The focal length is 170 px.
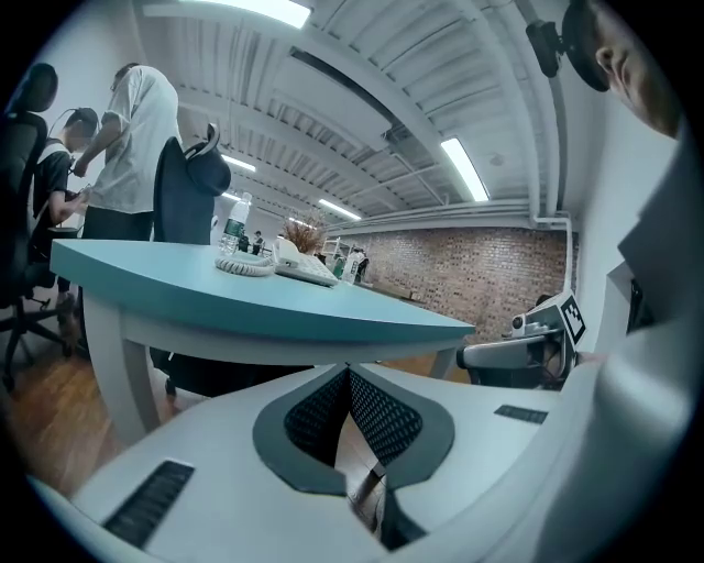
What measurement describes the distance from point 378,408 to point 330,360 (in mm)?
101

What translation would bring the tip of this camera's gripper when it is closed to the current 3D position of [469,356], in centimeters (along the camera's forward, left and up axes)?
(3.5, -11.6, -2.7)

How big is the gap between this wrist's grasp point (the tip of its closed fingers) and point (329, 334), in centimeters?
4.8

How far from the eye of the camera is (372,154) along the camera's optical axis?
254.3 centimetres

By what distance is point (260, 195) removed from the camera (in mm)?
4187

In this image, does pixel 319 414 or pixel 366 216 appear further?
pixel 366 216

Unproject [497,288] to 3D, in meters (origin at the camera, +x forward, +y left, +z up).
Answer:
(2.389, -2.597, -0.136)

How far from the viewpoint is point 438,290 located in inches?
127.41

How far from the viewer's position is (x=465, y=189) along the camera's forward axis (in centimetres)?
226.7

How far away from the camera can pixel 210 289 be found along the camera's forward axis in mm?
96

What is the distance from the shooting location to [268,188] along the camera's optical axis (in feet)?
13.981

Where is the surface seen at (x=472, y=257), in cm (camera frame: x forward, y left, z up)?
(281.5, -236.4, 45.5)

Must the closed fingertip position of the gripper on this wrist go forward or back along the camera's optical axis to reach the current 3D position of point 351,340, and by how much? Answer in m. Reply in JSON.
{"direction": "forward", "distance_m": 0.057}

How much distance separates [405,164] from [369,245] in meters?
2.877

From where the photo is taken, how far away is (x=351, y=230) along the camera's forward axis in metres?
5.070

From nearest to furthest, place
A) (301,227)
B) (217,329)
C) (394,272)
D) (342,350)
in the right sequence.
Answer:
(217,329) < (342,350) < (301,227) < (394,272)

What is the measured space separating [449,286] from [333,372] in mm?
3588

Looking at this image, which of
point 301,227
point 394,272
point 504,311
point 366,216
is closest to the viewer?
point 301,227

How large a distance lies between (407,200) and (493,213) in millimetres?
1971

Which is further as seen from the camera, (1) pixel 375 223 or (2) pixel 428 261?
(1) pixel 375 223

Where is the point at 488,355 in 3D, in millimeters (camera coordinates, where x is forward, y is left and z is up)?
(132, -139, -76)

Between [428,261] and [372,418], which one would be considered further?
[428,261]

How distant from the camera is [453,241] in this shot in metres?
3.150

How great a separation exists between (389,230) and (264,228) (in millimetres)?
3638

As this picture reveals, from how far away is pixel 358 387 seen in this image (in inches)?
3.31

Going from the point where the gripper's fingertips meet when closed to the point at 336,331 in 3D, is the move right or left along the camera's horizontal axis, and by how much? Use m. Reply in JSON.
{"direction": "left", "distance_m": 0.023}

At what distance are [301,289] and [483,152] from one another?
2841mm
